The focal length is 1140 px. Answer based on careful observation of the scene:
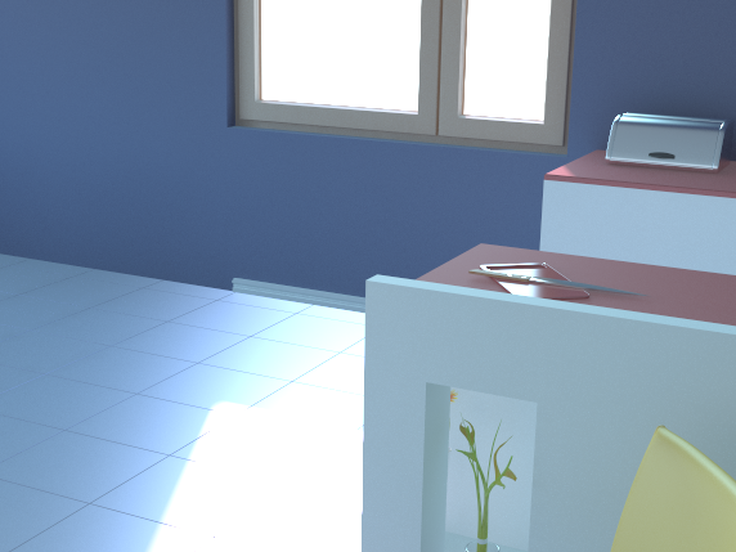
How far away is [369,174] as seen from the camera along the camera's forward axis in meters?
4.56

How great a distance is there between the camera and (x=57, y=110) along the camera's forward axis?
5192 mm

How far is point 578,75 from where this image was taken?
161 inches

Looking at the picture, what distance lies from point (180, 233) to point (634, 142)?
7.04ft

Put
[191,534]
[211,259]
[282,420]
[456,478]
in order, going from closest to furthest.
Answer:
[456,478] < [191,534] < [282,420] < [211,259]

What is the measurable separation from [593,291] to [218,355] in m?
2.14

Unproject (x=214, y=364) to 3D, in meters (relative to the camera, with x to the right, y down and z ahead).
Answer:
(-0.55, 0.32, 4.05)

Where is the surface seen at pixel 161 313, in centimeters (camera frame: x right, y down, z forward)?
(-84, 15, 464)

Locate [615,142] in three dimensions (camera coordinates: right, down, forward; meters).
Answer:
(0.82, -0.44, 3.78)

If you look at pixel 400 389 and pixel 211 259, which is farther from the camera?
pixel 211 259

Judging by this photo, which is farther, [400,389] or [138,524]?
[138,524]

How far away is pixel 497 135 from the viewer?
433 centimetres

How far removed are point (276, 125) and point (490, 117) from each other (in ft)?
3.14

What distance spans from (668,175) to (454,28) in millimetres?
1115

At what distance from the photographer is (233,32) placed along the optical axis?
4.76m

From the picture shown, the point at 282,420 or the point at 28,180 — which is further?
the point at 28,180

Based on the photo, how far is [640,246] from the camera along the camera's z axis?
11.5 feet

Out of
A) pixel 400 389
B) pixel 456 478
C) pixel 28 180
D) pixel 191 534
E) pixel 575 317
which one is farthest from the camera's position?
pixel 28 180

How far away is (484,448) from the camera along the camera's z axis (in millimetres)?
2504

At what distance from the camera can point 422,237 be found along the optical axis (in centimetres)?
451

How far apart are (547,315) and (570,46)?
238cm

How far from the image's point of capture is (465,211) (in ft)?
14.5

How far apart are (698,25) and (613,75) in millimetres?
332
